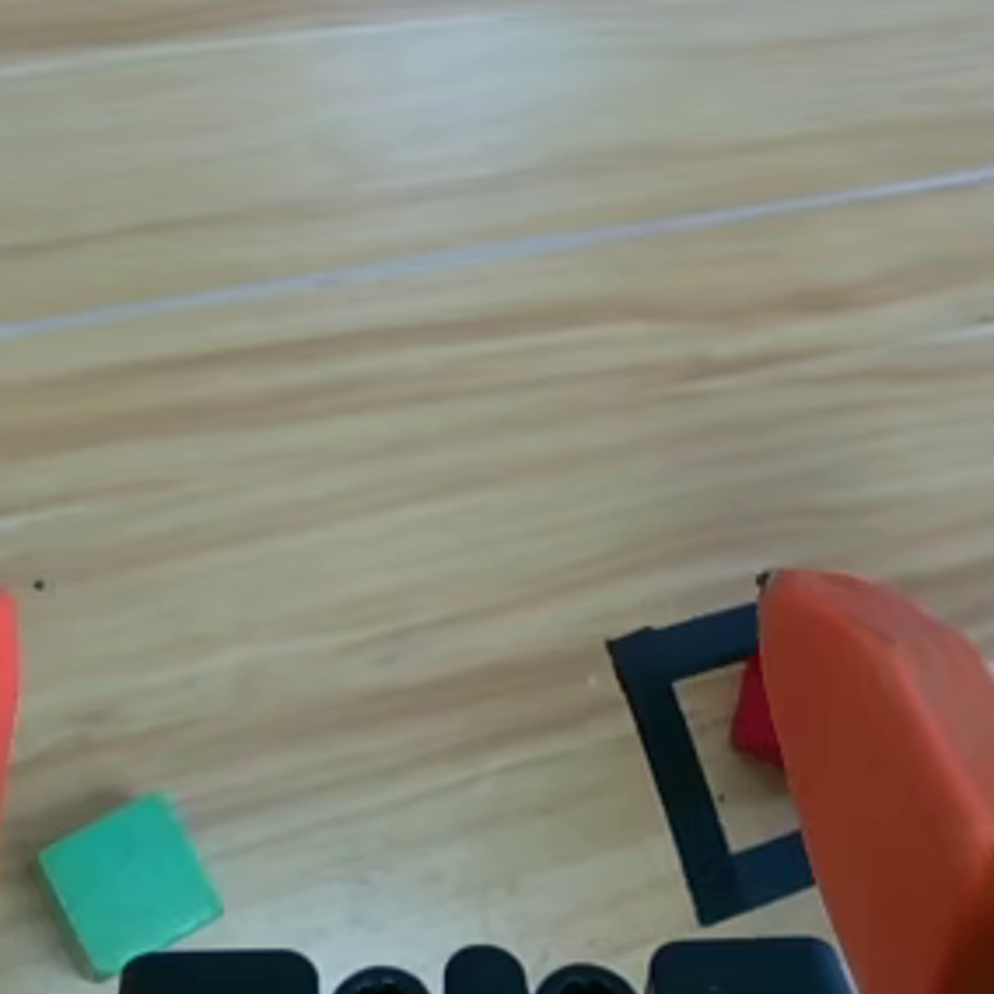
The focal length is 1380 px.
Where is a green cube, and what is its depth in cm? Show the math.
Pixel: (127, 883)
Opposite edges: (61, 919), (196, 851)
Apparent span = sqrt((196 - 61)^2 + (919 - 851)^2) = 151 px
Physical span ≈ 4.3 cm
Depth = focal length * physical span / apparent span = 1380 * 4.3 / 151 = 39.3 cm
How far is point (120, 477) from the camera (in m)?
0.464
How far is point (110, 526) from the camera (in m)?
0.459
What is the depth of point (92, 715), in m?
0.440
